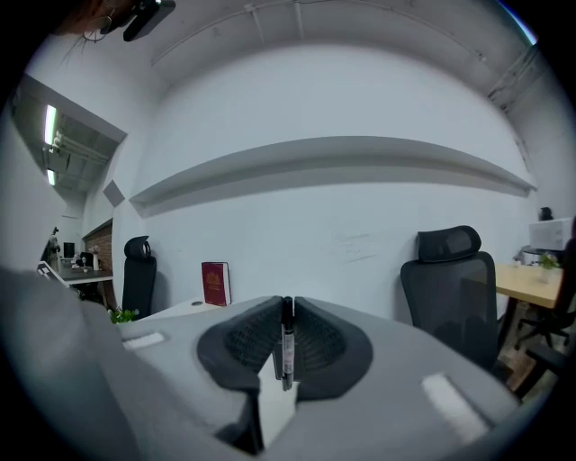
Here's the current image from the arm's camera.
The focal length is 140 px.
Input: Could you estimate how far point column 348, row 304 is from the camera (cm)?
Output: Close to 56.1cm.
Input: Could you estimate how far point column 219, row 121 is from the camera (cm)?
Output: Close to 59.9cm.
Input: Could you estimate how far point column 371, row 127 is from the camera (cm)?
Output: Close to 46.5cm.
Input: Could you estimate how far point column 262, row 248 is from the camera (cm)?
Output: Close to 64.9cm.
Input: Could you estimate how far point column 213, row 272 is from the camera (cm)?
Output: Close to 61.6cm.
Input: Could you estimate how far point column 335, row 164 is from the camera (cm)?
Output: Close to 63.1cm.
